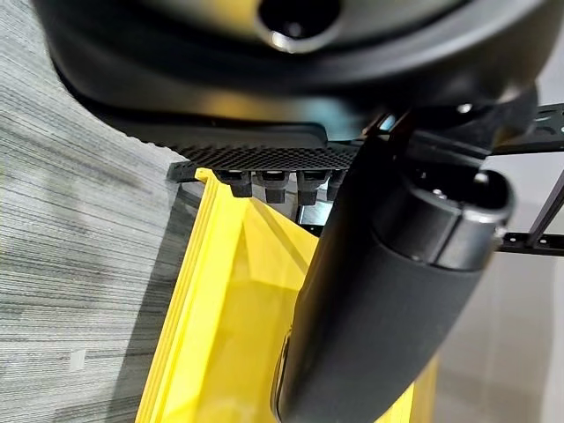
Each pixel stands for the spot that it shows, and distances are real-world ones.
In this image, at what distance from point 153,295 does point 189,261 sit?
222 millimetres

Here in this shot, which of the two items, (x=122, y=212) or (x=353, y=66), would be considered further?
(x=122, y=212)

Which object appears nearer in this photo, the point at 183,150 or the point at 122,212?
the point at 183,150

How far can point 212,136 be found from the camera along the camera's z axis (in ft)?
0.209

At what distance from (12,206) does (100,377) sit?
389mm

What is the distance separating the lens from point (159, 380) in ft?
1.508

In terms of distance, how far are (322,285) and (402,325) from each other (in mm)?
19

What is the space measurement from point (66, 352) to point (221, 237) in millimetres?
379

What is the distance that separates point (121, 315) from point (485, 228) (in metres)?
0.721

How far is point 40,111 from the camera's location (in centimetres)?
45.9

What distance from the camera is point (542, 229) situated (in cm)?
49.6

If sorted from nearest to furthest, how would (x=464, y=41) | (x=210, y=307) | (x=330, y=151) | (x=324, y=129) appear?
1. (x=464, y=41)
2. (x=324, y=129)
3. (x=330, y=151)
4. (x=210, y=307)

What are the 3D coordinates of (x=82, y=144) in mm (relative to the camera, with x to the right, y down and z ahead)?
(-412, -151, 513)

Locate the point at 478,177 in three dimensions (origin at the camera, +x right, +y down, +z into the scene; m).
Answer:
(0.038, -0.009, 0.055)

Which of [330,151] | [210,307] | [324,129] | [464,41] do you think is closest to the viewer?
[464,41]

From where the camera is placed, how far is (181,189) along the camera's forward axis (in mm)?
688

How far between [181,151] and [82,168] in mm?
585

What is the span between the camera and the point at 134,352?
62.2cm

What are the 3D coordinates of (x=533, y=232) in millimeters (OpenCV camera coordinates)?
(476, 19, 524)

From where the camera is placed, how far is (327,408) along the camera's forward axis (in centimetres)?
7.6

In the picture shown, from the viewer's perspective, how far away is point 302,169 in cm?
11.6

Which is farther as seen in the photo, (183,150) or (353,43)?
(183,150)

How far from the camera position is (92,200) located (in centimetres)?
53.4
